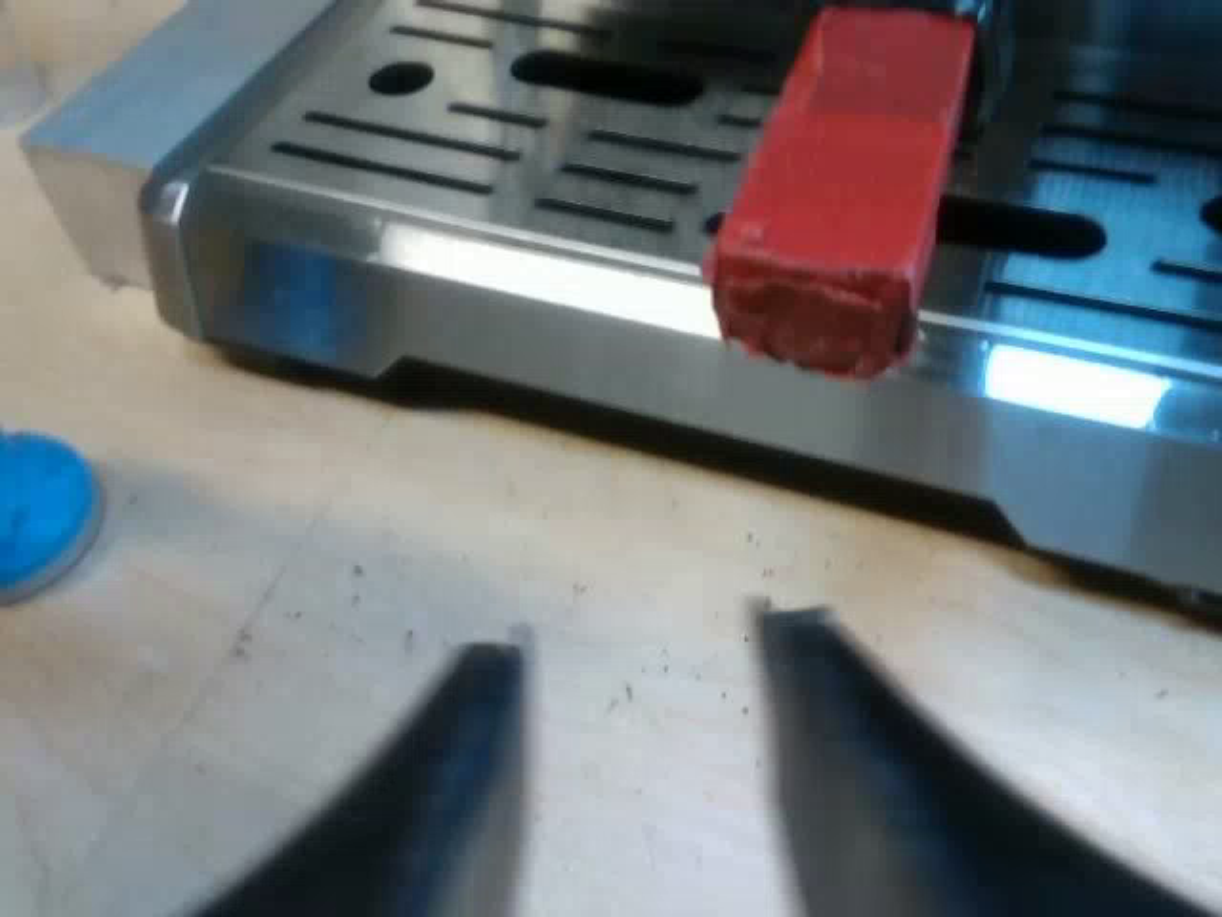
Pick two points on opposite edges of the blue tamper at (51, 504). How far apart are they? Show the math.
Actual size ≈ 3.8 cm
Opposite edges: (51, 438), (51, 583)
Size in the image = 583 − 438 = 145 px
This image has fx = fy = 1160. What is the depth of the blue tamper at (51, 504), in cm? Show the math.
Distance from the camera = focal length × actual size ÷ size in the image = 1160 × 3.8 ÷ 145 = 30.4 cm
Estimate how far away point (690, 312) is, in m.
0.27
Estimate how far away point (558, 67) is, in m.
0.34
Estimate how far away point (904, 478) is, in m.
0.27
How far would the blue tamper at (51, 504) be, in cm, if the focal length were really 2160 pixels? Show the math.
Distance from the camera = focal length × actual size ÷ size in the image = 2160 × 3.8 ÷ 145 = 56.6 cm
